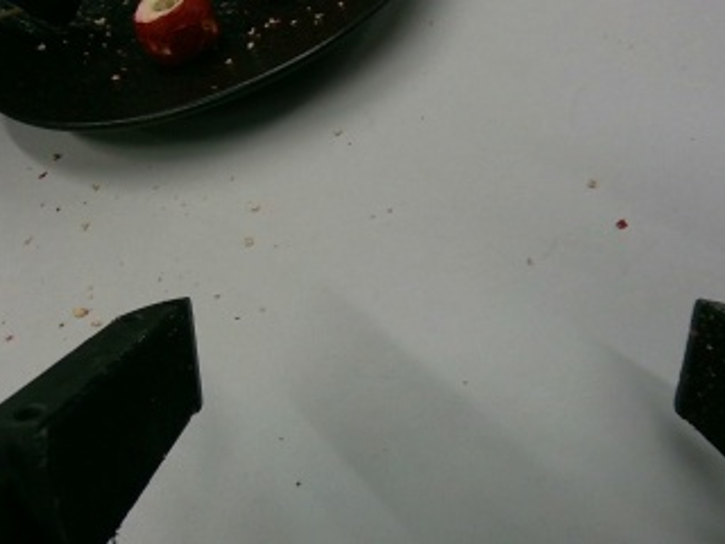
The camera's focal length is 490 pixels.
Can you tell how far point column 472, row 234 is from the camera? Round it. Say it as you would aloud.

fourteen centimetres

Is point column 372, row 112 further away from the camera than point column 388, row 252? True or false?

true

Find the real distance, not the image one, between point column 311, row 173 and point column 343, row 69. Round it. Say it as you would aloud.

five centimetres

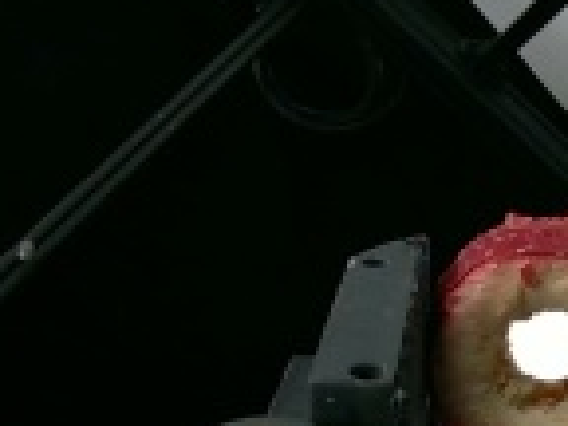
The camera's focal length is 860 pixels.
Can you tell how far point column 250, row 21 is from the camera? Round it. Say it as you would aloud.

one hundred forty-four centimetres

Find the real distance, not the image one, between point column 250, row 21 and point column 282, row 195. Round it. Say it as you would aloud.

twenty-nine centimetres

